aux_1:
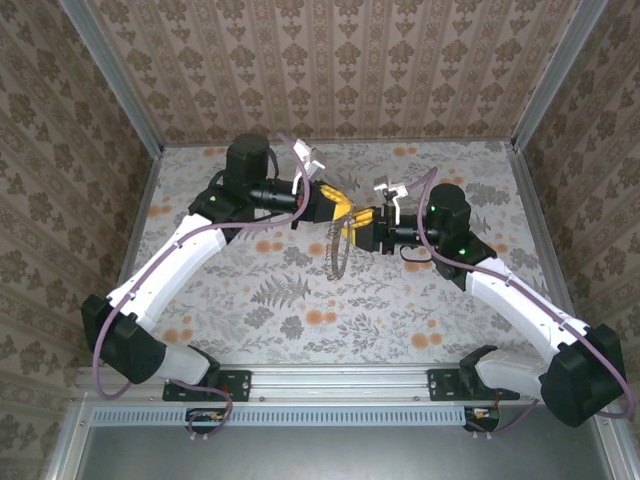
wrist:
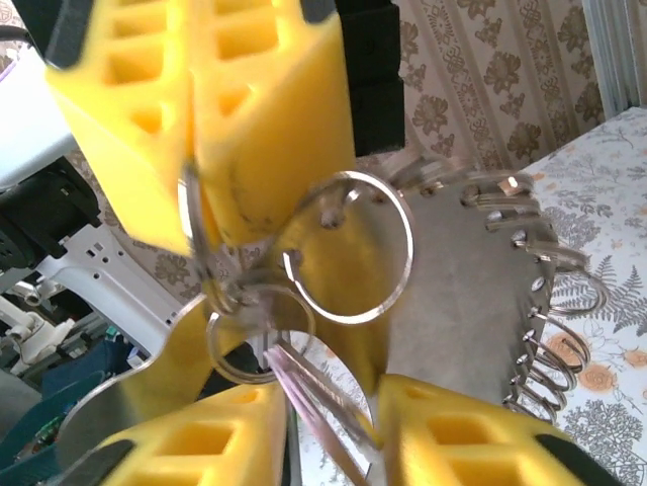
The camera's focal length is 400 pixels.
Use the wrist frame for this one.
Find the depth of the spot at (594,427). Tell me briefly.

Somewhere near 33.5 cm.

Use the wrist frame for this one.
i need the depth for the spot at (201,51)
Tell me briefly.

Roughly 6.3 cm.

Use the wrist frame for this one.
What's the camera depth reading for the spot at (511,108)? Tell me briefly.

Roughly 71.7 cm.

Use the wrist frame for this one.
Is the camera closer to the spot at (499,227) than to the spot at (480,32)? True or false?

True

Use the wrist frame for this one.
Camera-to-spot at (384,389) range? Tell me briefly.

8.3 cm.

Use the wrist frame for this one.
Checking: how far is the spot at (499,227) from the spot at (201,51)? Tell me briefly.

Just about 7.8 cm.

